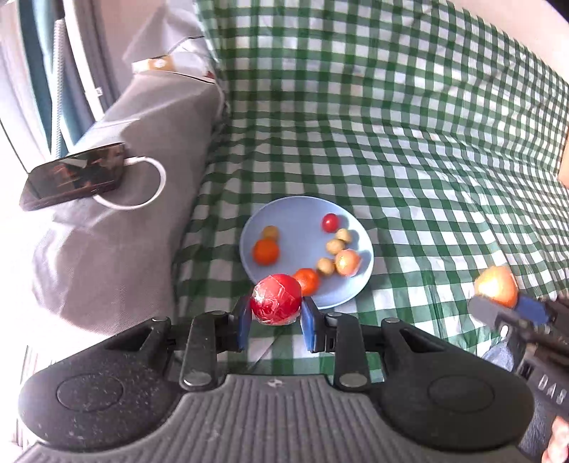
- To put the phone dead centre, is aiming the camera a bit more to the right the correct fix?
- no
- If you edit the photo so the orange fruit at (265,249) and the phone trade places, would the orange fruit at (265,249) then be on the left or right of the phone?
- left
- Does a band rising from the image's bottom edge touch the phone before it touches the orange fruit at (265,249)?
- no
- If the orange fruit at (265,249) were moved to exactly where the phone is, would it look smaller in the photo?
- no
